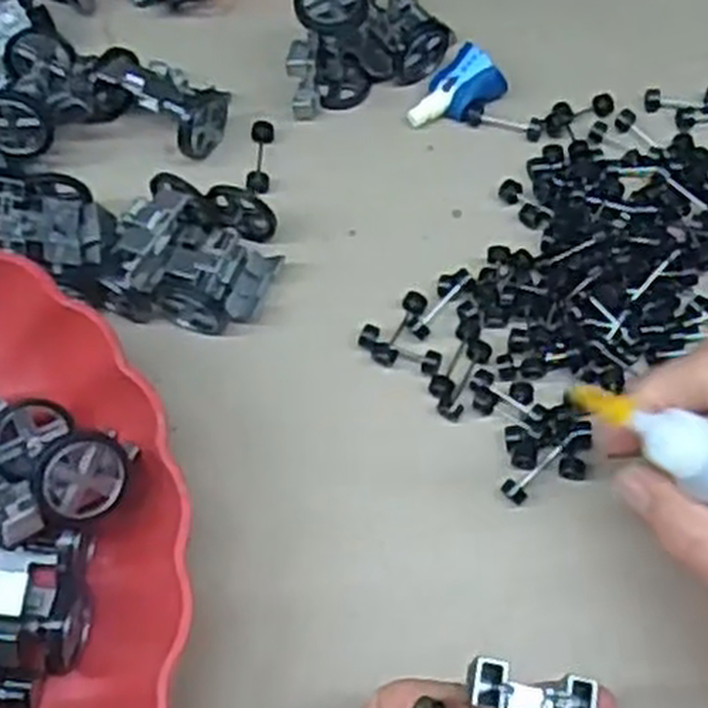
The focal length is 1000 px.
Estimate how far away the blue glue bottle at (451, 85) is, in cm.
40.7
